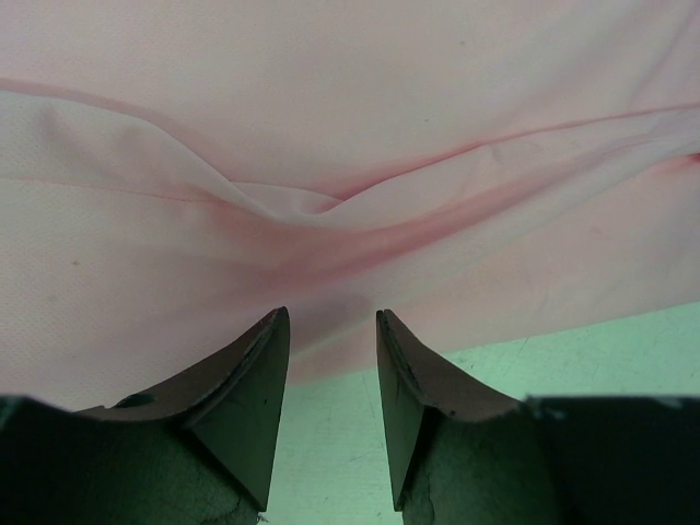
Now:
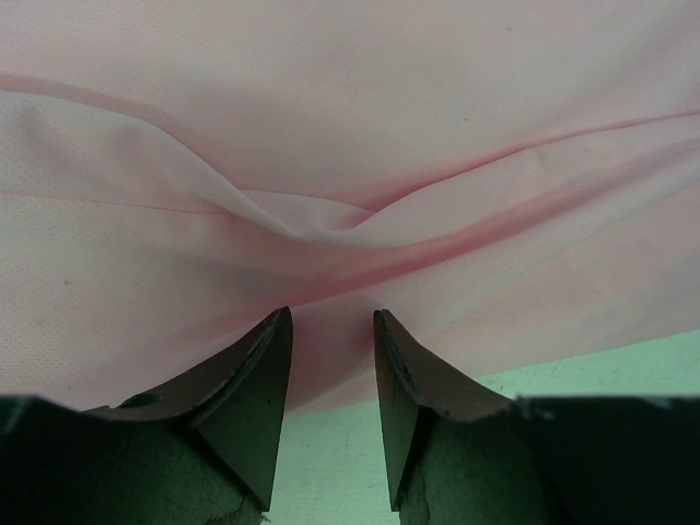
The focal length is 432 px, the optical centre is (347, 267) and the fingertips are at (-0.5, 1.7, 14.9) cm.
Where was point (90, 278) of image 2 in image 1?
[96, 259]
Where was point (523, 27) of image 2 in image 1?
[475, 41]
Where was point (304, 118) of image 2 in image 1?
[285, 119]
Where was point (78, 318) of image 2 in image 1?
[85, 295]
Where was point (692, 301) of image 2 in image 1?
[644, 285]
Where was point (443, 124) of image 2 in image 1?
[406, 123]
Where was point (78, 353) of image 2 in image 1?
[83, 327]
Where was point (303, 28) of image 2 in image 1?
[282, 43]
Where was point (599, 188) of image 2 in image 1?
[551, 180]
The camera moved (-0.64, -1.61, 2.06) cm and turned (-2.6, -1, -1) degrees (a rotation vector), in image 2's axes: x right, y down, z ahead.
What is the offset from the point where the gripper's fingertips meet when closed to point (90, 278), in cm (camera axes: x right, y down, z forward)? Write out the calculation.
In image 1: (96, 259)
Lens distortion: small
With the camera's turn undone = (96, 259) rotated by (2.6, 1, 1) degrees = (106, 235)
Disparity in y = 235 - 278 = -43 px
Pixels from centre = 235 - 267 = -32 px
Depth = (focal length * move down - pixels from centre * move ahead) / disparity = (432 * (-1.61) - (-32) * 2.06) / (-43) = (-695.52 - (-65.92)) / (-43) = -629.6 / (-43) = 14.6 cm
Right of the camera ~ -8.8 cm
Down from the camera ~ 0.4 cm
From the fingertips = (right, down, depth) - fingertips = (-8.8, 0.4, 14.6) - (-0.5, 1.7, 14.9) = (-8.3, -1.3, -0.3) cm
Would the fingertips close on that exact spot? no
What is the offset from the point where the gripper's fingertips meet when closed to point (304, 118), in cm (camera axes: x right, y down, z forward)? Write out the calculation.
In image 1: (285, 119)
Lens distortion: small
With the camera's turn undone = (285, 119) rotated by (2.6, 1, 1) degrees = (294, 96)
Disparity in y = 96 - 118 = -22 px
Pixels from centre = 96 - 267 = -171 px
Depth = (focal length * move down - pixels from centre * move ahead) / disparity = (432 * (-1.61) - (-171) * 2.06) / (-22) = (-695.52 - (-352.26)) / (-22) = -343.26 / (-22) = 15.6 cm
Right of the camera = (x - centre x) * depth / focal length = (304 - 347) * 15.6 / 432 = -1.6 cm
Down from the camera = (y - centre y) * depth / focal length = (118 - 267) * 15.6 / 432 = -5.4 cm
From the fingertips = (right, down, depth) - fingertips = (-1.6, -5.4, 15.6) - (-0.5, 1.7, 14.9) = (-1.1, -7.1, 0.7) cm
Would the fingertips close on that exact spot? no
